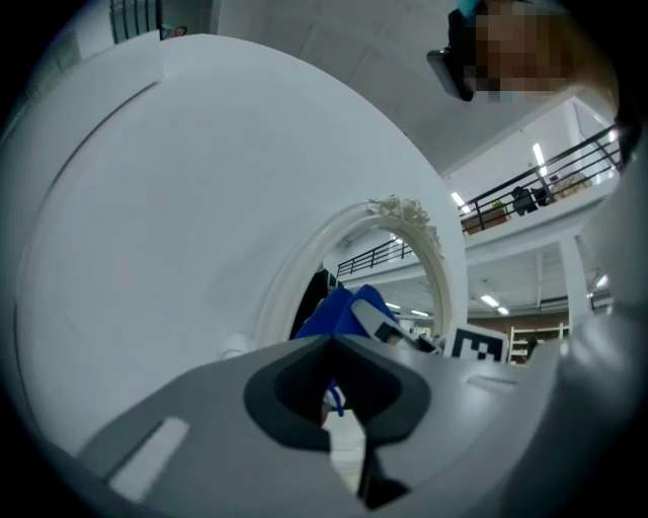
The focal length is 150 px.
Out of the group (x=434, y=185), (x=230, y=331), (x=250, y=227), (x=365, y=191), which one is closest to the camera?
(x=230, y=331)

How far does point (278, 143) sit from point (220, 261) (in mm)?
309

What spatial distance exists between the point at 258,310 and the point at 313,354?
0.580 feet

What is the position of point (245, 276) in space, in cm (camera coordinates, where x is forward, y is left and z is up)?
(23.0, 13.5, -2.9)

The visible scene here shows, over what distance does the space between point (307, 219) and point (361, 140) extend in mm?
414

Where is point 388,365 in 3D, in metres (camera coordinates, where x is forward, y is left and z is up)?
(0.062, -0.028, -0.051)

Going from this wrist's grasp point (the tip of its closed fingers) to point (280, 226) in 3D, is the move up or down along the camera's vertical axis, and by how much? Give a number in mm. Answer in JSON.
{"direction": "up", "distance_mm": 114}

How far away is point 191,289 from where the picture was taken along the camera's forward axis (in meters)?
0.190

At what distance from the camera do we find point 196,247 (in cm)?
20.6

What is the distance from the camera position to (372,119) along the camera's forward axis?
558 mm

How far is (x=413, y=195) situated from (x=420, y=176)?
0.657ft

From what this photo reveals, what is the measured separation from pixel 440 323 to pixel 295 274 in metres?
0.473

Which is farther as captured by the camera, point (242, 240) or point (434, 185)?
point (434, 185)

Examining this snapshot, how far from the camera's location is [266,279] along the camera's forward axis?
241mm

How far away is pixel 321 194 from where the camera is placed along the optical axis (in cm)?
31.5

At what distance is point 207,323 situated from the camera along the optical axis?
188 mm

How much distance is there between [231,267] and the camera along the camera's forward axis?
0.223 metres

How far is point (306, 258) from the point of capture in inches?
9.53

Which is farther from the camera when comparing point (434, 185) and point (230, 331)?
point (434, 185)

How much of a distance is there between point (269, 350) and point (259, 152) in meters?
0.381

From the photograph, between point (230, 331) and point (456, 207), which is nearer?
point (230, 331)

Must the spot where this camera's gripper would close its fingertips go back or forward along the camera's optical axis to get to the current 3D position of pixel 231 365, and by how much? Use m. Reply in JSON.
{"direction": "back", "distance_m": 0.052}

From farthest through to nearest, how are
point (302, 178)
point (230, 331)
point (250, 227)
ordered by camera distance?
point (302, 178), point (250, 227), point (230, 331)

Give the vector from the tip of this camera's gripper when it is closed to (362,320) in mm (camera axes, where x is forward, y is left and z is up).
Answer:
(79, -37, -27)

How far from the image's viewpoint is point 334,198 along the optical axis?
0.327m

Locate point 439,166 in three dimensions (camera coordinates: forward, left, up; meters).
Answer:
(3.030, -2.831, 2.365)

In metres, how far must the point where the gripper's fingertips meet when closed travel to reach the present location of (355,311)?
0.102
